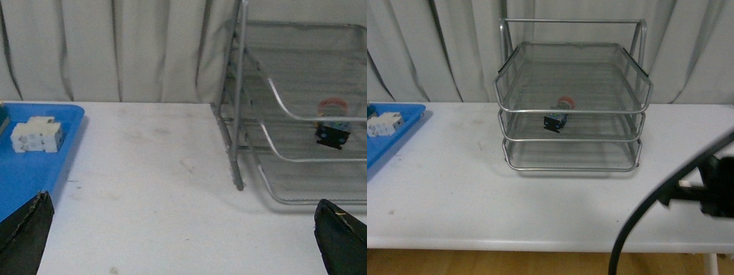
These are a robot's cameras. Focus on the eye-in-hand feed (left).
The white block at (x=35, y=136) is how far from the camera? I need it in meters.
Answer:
0.565 meters
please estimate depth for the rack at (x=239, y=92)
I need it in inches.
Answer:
20.0 inches
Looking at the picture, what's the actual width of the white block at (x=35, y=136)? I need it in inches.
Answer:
3.4 inches
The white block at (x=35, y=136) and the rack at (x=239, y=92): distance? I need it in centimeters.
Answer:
35.3 centimeters
